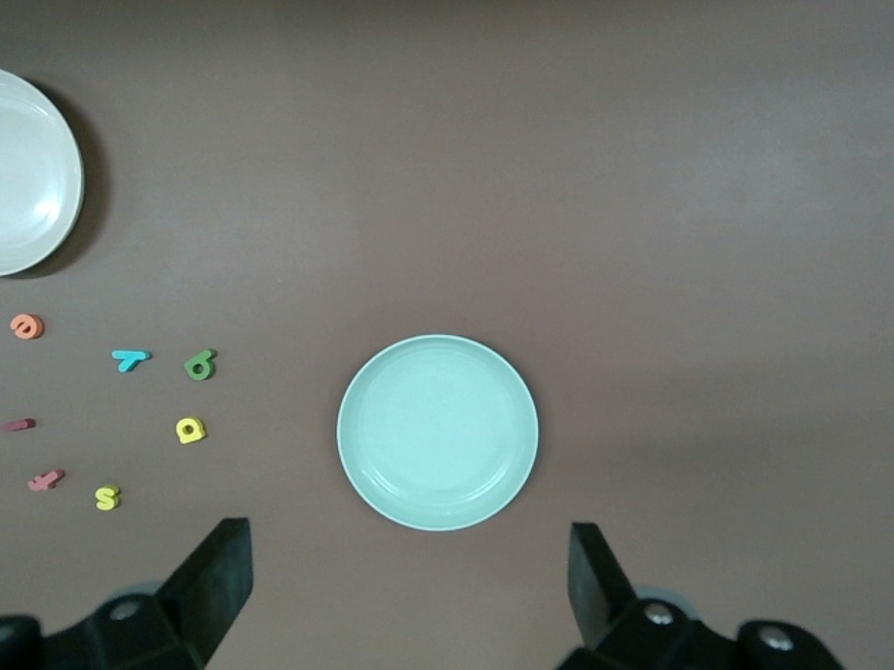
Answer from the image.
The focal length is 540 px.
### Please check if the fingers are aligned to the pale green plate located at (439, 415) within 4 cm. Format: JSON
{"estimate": false}

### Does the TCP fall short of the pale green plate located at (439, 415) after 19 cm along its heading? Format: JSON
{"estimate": true}

